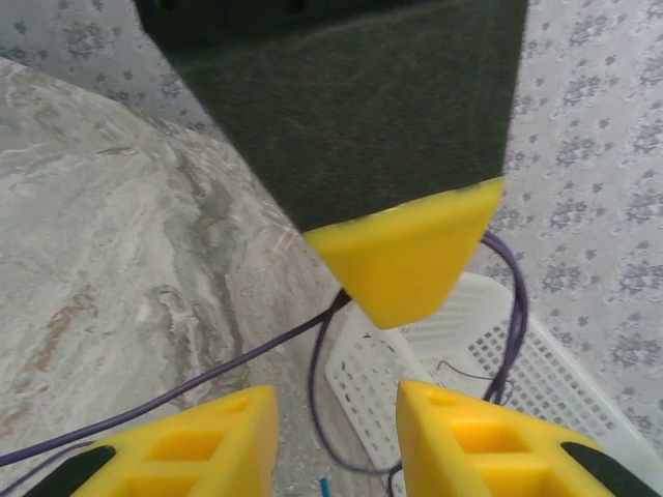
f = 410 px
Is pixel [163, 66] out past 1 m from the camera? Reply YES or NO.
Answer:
NO
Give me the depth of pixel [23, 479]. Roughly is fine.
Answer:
0.18 m
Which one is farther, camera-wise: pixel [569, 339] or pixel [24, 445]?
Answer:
pixel [569, 339]
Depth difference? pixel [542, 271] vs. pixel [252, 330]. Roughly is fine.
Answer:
0.21 m
